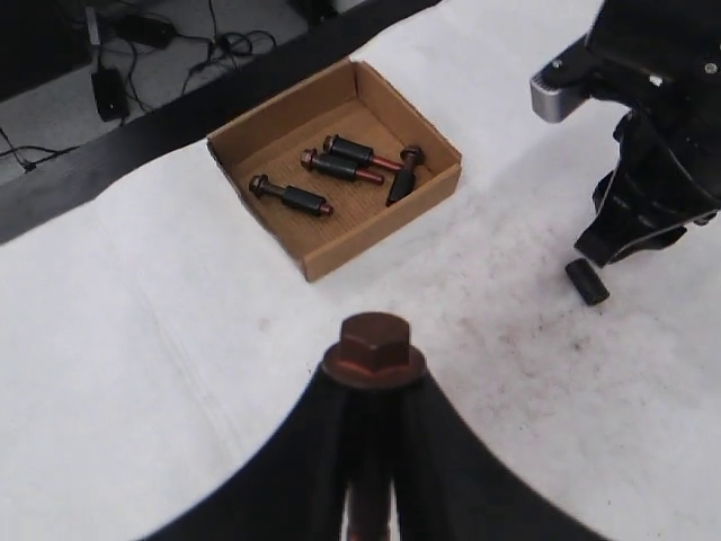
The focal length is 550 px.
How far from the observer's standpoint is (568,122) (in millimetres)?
507

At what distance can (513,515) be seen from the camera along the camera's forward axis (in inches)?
2.57

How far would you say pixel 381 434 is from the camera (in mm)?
103

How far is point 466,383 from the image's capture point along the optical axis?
1.293ft

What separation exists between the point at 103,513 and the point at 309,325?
179 millimetres

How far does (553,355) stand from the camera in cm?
40.2

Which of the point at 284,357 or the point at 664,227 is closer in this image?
the point at 664,227

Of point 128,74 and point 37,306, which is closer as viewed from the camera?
point 37,306

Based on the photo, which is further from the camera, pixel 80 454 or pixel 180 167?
pixel 180 167

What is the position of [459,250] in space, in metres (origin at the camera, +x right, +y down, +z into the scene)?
(0.079, 0.004, 0.447)

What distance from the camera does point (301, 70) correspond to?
1.805 ft

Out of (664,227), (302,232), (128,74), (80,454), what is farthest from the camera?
(128,74)

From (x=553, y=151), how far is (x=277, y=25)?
1395 mm

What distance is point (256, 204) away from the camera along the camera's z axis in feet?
1.561

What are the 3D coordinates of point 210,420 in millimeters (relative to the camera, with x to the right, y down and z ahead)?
(-105, 121, 388)

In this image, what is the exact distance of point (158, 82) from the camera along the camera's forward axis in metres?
1.589

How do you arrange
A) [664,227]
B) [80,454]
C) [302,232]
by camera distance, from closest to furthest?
[664,227] < [80,454] < [302,232]

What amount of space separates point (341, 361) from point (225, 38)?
5.660 ft

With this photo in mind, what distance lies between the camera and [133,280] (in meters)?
0.445

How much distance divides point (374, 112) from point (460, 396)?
268mm

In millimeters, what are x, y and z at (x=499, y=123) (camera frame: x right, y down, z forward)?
(126, -112, 510)

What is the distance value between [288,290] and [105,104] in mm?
1358
